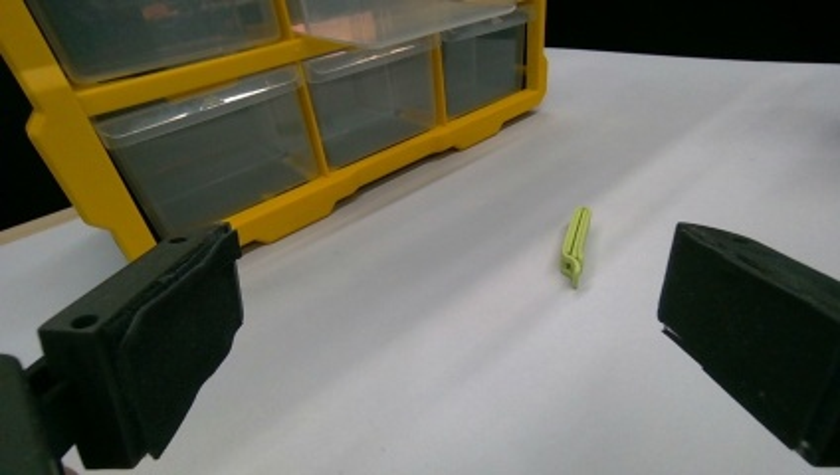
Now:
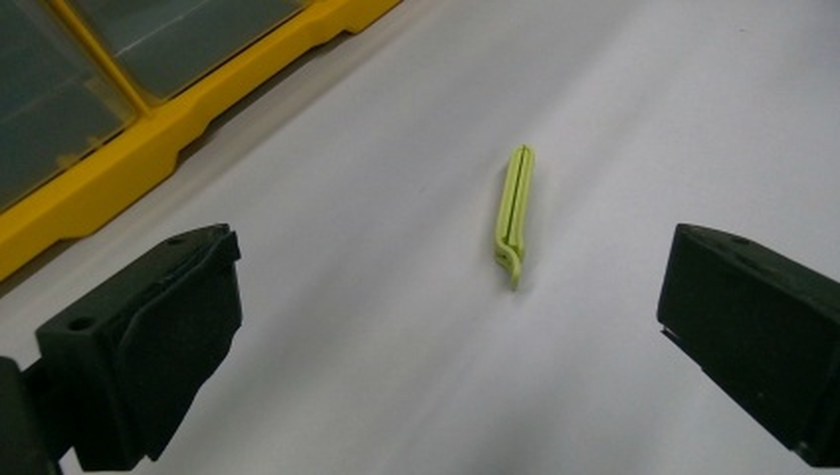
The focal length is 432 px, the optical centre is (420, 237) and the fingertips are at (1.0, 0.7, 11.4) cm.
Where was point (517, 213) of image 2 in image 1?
[578, 240]
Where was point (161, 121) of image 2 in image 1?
[332, 179]
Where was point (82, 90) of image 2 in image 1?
[280, 162]
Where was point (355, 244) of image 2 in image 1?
[457, 259]
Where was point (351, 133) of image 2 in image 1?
[456, 201]
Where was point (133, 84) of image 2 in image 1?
[325, 155]
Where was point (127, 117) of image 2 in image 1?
[312, 174]
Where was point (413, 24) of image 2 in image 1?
[501, 147]
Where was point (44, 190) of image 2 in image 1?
[249, 210]
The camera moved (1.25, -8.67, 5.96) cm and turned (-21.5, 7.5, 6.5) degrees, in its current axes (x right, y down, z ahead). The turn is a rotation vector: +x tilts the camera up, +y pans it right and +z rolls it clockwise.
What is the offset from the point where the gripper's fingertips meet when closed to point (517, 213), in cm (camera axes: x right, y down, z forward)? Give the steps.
Match in image 1: (578, 240)
Lens distortion: small
With the camera's turn undone = (578, 240) rotated by (21.5, -7.5, -6.5) degrees = (515, 58)
Shift in y = 58 - 213 = -155 px
Pixels from centre = 58 - 237 = -179 px
Depth = (focal length * move down - pixels from centre * move ahead) / shift = (432 * (-8.67) - (-179) * 5.96) / (-155) = (-3745.44 - (-1066.84)) / (-155) = -2678.6 / (-155) = 17.3 cm
Right of the camera = (x - centre x) * depth / focal length = (517 - 420) * 17.3 / 432 = 3.9 cm
Down from the camera = (y - centre y) * depth / focal length = (213 - 237) * 17.3 / 432 = -1.0 cm
From the fingertips = (right, down, depth) - fingertips = (3.9, -1.0, 17.3) - (1.0, 0.7, 11.4) = (2.9, -1.7, 5.9) cm
Between the fingers? no
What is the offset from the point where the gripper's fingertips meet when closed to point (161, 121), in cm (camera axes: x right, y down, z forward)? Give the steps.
Match in image 1: (332, 179)
Lens distortion: small
With the camera's turn undone = (332, 179) rotated by (21.5, -7.5, -6.5) degrees = (237, 6)
Shift in y = 6 - 121 = -115 px
Pixels from centre = 6 - 237 = -231 px
Depth = (focal length * move down - pixels from centre * move ahead) / shift = (432 * (-8.67) - (-231) * 5.96) / (-115) = (-3745.44 - (-1376.76)) / (-115) = -2368.68 / (-115) = 20.6 cm
Right of the camera ≈ -12.5 cm
Down from the camera ≈ -5.6 cm
From the fingertips = (right, down, depth) - fingertips = (-12.5, -5.6, 20.6) - (1.0, 0.7, 11.4) = (-13.5, -6.3, 9.2) cm
Between the fingers? no
